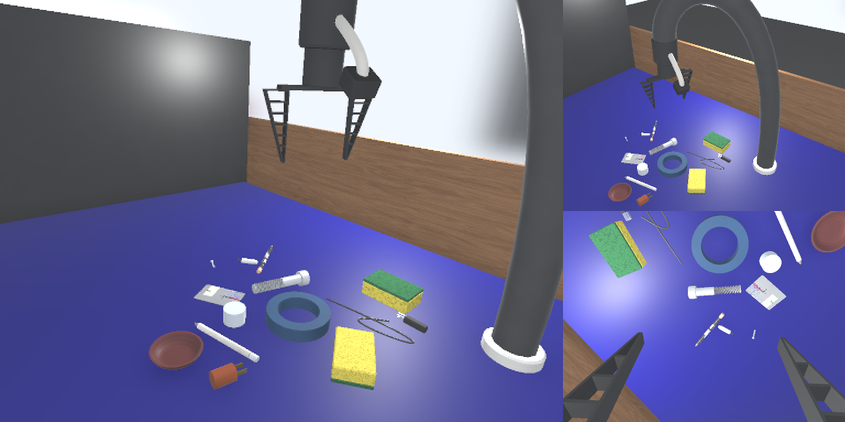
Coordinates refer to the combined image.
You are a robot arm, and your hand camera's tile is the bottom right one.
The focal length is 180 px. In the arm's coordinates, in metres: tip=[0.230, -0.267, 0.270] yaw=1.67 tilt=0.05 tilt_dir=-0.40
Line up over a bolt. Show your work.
Bolt: pixel (711, 291)
Where the gripper would land: (716, 245)
Offset right in the image ≈ -0.008 m
Offset up in the image ≈ -0.098 m
Image right, in the arm's axes = (cos(yaw), sin(yaw)) = (cos(1.67), sin(1.67)) = (-0.099, 0.995)
Image up, in the arm's axes = (-sin(yaw), cos(yaw)) = (-0.995, -0.099)
Move = offset right × image right + offset up × image up = -0.008 × (-0.099, 0.995) + (-0.098) × (-0.995, -0.099) = (0.098, 0.002) m
Goal = tip + move = (0.230, -0.267) + (0.098, 0.002) = (0.328, -0.265) m
Distance to move = √(0.098² + 0.002²) = 0.098 m
Already lined up (within 0.02 m)? 0.098 ≥ 0.02, so no
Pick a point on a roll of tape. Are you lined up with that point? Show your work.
Roll of tape: pixel (730, 261)
Where the gripper would land: (716, 245)
Offset right in the image ≈ 0.032 m
Offset up in the image ≈ -0.025 m
Image right, in the arm's axes = (cos(yaw), sin(yaw)) = (cos(1.67), sin(1.67)) = (-0.099, 0.995)
Image up, in the arm's axes = (-sin(yaw), cos(yaw)) = (-0.995, -0.099)
Move = offset right × image right + offset up × image up = 0.032 × (-0.099, 0.995) + (-0.025) × (-0.995, -0.099) = (0.022, 0.034) m
Goal = tip + move = (0.230, -0.267) + (0.022, 0.034) = (0.252, -0.233) m
Distance to move = √(0.022² + 0.034²) = 0.040 m
Lined up (within 0.02 m)? 0.040 ≥ 0.02, so no
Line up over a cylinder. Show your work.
Cylinder: pixel (770, 261)
Where the gripper would land: (716, 245)
Offset right in the image ≈ 0.112 m
Offset up in the image ≈ -0.023 m
Image right, in the arm's axes = (cos(yaw), sin(yaw)) = (cos(1.67), sin(1.67)) = (-0.099, 0.995)
Image up, in the arm's axes = (-sin(yaw), cos(yaw)) = (-0.995, -0.099)
Move = offset right × image right + offset up × image up = 0.112 × (-0.099, 0.995) + (-0.023) × (-0.995, -0.099) = (0.012, 0.114) m
Goal = tip + move = (0.230, -0.267) + (0.012, 0.114) = (0.242, -0.153) m
Distance to move = √(0.012² + 0.114²) = 0.115 m
Already lined up (within 0.02 m)? 0.115 ≥ 0.02, so no
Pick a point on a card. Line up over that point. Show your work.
Card: pixel (765, 292)
Where the gripper would land: (716, 245)
Offset right in the image ≈ 0.123 m
Offset up in the image ≈ -0.109 m
Image right, in the arm's axes = (cos(yaw), sin(yaw)) = (cos(1.67), sin(1.67)) = (-0.099, 0.995)
Image up, in the arm's axes = (-sin(yaw), cos(yaw)) = (-0.995, -0.099)
Move = offset right × image right + offset up × image up = 0.123 × (-0.099, 0.995) + (-0.109) × (-0.995, -0.099) = (0.096, 0.133) m
Goal = tip + move = (0.230, -0.267) + (0.096, 0.133) = (0.326, -0.134) m
Distance to move = √(0.096² + 0.133²) = 0.164 m
Already lined up (within 0.02 m)? 0.164 ≥ 0.02, so no
